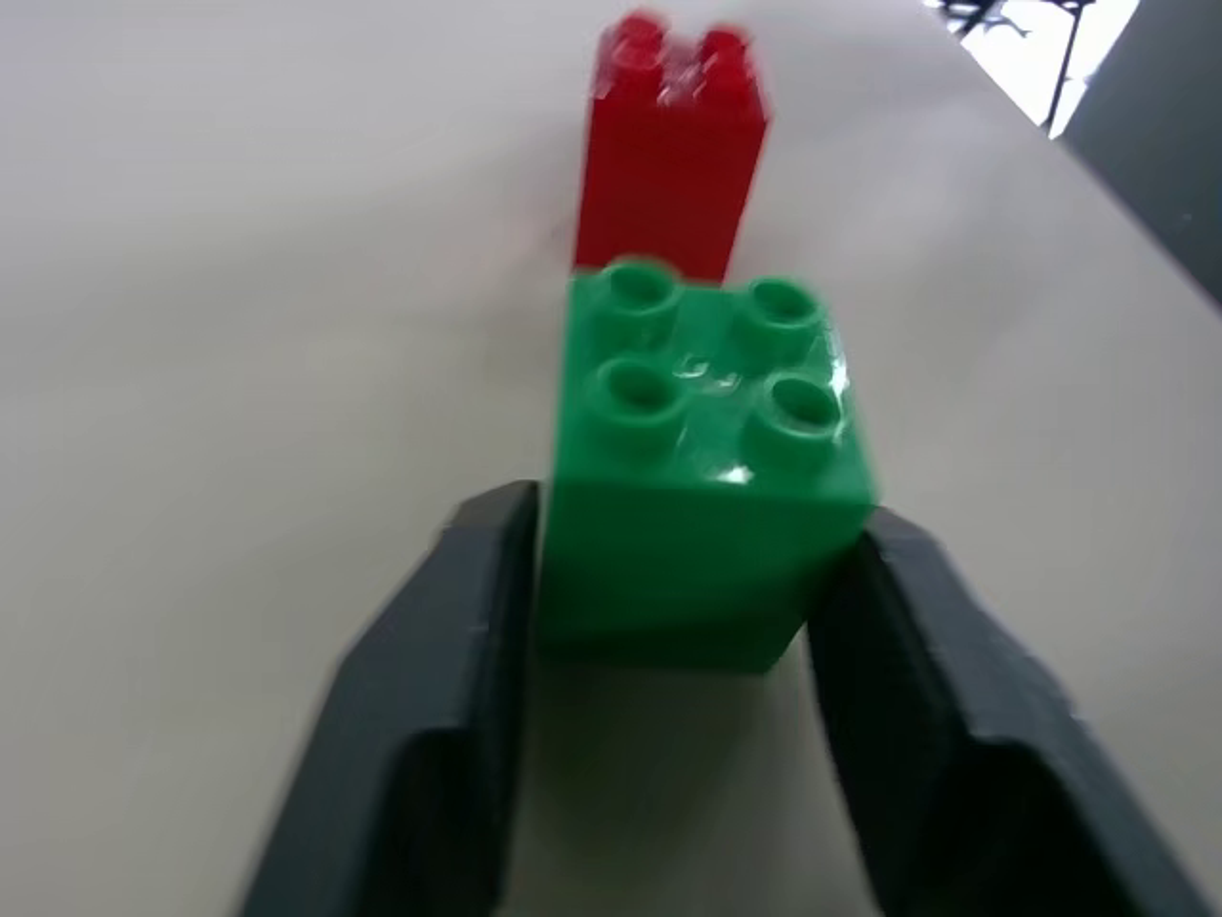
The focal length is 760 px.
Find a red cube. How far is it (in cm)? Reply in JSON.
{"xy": [671, 161], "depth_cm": 13.2}
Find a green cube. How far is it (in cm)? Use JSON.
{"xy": [699, 459], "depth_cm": 7.8}
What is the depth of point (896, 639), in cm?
7.0
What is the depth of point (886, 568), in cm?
7.6
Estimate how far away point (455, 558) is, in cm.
7.6
